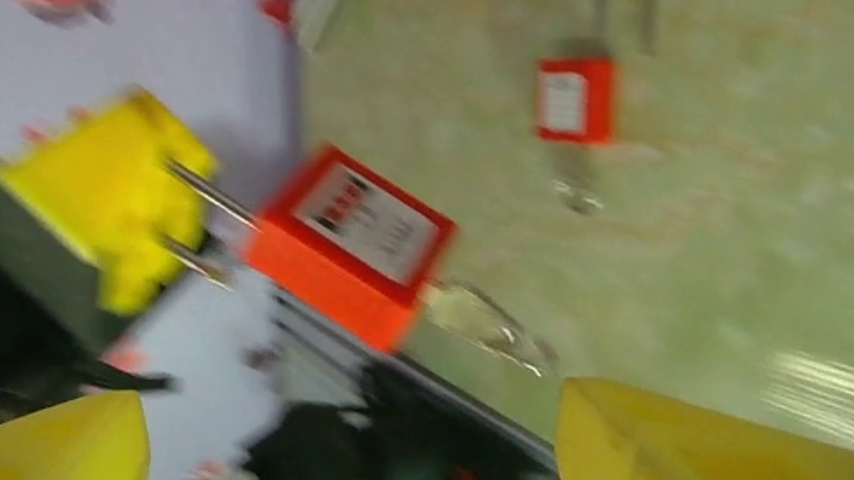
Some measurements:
Where does the padlock at [577, 89] sit laterally compared with the fingertips? 0.125 meters right
Compute the distance along the gripper's forward axis from the finger tips to the padlock at [577, 89]. 0.269 meters
